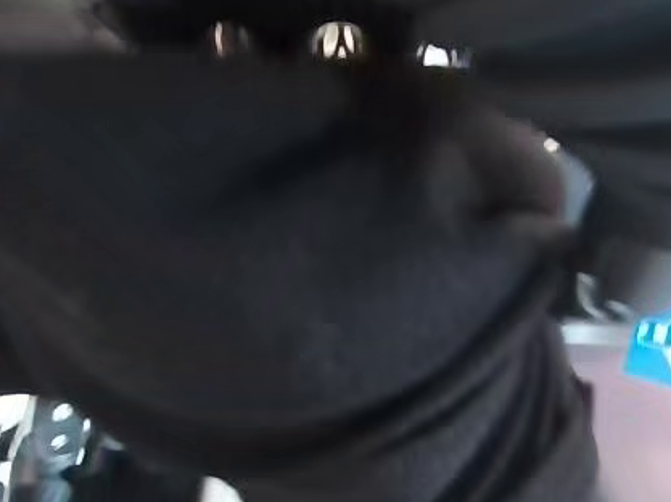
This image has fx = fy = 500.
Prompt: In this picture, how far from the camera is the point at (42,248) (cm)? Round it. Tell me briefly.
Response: The camera is separated from the point at (42,248) by 7 centimetres.

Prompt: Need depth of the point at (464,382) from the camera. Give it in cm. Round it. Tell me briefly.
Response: From the viewpoint of this photo, the point at (464,382) is 7 centimetres away.

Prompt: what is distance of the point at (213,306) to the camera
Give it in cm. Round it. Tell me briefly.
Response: The z-distance from the camera to the point at (213,306) is 7 centimetres.

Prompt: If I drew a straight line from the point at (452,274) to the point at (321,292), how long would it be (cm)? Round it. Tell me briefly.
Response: Measured in 3D, the distance from the point at (452,274) to the point at (321,292) is 2 centimetres.

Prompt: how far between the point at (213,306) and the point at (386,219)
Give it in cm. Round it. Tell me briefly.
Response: distance from the point at (213,306) to the point at (386,219) is roughly 3 centimetres

